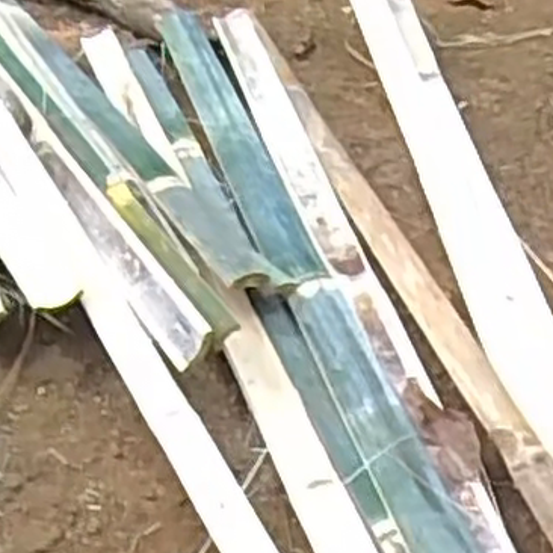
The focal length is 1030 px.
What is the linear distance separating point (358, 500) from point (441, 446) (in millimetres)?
73

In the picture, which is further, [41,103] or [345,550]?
[41,103]

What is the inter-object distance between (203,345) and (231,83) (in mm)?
396

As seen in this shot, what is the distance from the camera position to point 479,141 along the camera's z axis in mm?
994

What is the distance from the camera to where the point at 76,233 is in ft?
2.62

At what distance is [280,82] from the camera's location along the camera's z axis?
3.426ft

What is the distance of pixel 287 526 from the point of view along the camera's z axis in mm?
666

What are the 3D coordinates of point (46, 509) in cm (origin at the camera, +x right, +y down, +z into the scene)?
(-14.8, 15.0, 66.1)

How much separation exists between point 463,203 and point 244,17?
370mm

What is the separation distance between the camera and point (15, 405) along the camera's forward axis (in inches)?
28.64

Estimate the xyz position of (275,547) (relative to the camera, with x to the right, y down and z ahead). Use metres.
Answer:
(-0.001, 0.166, 0.635)

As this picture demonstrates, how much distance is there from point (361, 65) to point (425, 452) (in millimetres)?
558

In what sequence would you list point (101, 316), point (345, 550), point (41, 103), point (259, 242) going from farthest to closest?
point (41, 103), point (259, 242), point (101, 316), point (345, 550)

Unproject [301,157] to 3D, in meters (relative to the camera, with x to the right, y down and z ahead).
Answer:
(0.023, -0.109, 0.946)

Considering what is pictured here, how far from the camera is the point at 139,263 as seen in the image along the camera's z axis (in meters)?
0.76

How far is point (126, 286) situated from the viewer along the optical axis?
753mm

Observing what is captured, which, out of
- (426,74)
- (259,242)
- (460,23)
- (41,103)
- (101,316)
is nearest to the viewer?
(101,316)

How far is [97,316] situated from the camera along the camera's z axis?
0.74 m

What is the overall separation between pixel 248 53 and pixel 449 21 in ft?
0.95

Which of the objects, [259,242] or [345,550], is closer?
[345,550]

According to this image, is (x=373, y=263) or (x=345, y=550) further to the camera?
(x=373, y=263)

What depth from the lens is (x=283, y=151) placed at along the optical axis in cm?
94.9

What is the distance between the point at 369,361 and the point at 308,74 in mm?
480
